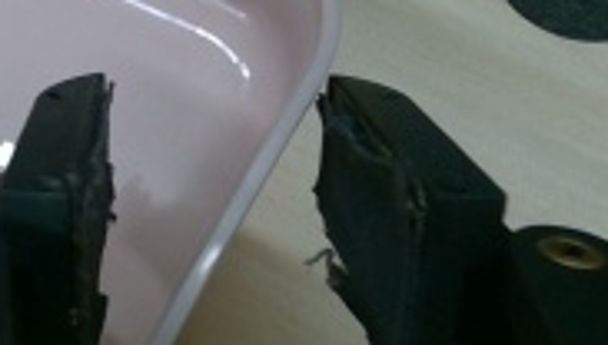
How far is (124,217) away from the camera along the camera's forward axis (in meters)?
0.188

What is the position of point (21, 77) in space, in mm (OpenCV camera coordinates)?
(-79, -26, 191)

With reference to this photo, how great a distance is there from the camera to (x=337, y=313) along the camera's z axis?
0.637ft

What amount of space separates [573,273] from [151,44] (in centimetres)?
14.8

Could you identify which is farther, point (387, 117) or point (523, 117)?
point (523, 117)

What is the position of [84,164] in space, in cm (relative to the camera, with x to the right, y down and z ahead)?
(-2.5, -0.1, 7.9)

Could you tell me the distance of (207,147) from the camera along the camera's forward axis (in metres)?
0.194

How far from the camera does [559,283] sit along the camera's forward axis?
74 millimetres

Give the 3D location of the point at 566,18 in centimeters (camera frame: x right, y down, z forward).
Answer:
(7.3, -4.5, 22.0)

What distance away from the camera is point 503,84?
21.1 cm

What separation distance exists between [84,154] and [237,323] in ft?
0.392

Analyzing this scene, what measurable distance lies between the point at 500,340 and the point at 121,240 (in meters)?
0.126

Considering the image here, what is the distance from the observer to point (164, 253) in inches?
7.33

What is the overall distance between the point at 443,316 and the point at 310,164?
0.400ft

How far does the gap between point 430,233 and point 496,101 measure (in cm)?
13.8

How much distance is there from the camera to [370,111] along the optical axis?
96 millimetres

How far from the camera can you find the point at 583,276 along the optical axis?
7.5cm

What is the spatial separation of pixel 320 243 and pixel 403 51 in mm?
60

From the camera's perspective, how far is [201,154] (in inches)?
7.61
